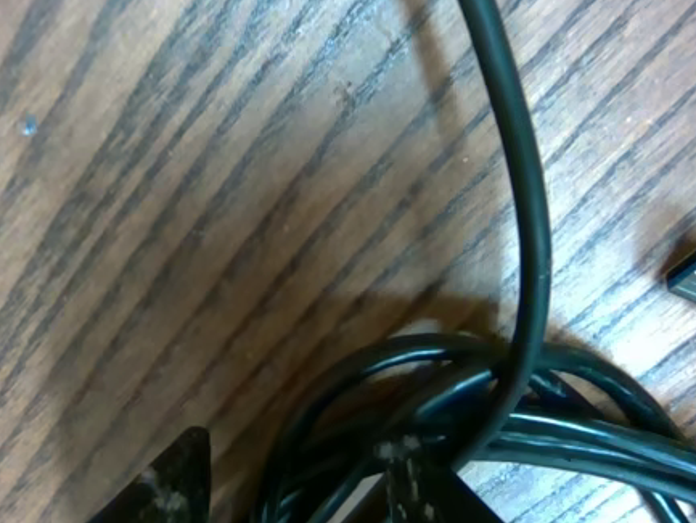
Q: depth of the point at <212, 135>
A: Its depth is about 89 mm.
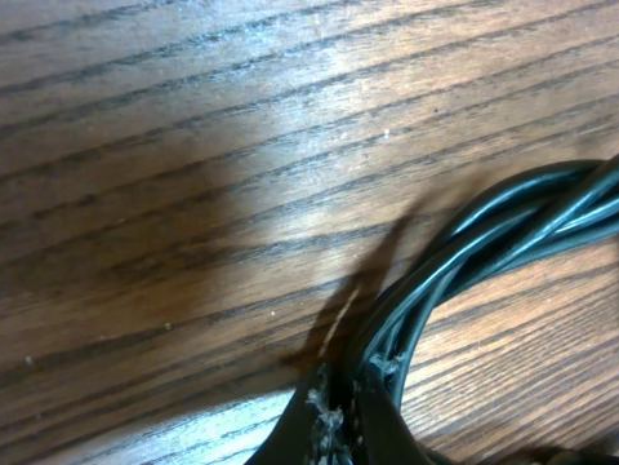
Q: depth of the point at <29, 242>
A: Its depth is about 78 mm.
